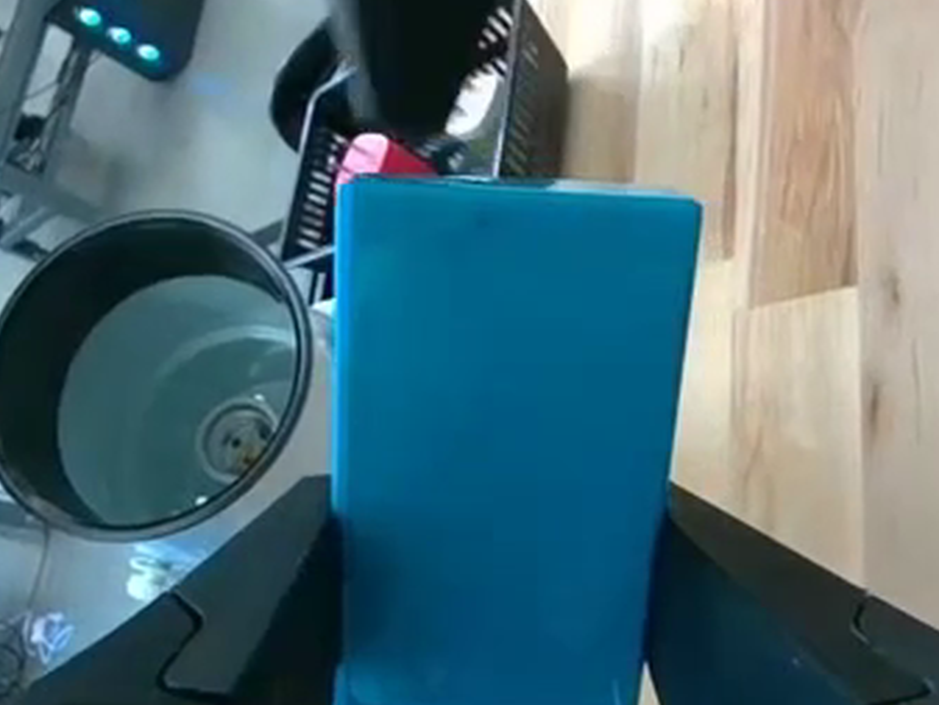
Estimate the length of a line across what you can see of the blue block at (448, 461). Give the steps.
True span ≈ 3.2 cm
Edge pixels: (331, 458), (666, 468)
Span in pixels = √((666 - 331)² + (468 - 458)²) = 335 px
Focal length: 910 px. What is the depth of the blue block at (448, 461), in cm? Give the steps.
Distance from the camera = focal length · true span / span in pixels = 910 · 3.2 / 335 = 8.7 cm
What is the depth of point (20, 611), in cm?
275.1
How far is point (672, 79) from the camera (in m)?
0.379
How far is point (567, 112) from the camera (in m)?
0.420
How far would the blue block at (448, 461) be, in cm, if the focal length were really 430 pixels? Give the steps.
Distance from the camera = focal length · true span / span in pixels = 430 · 3.2 / 335 = 4.1 cm
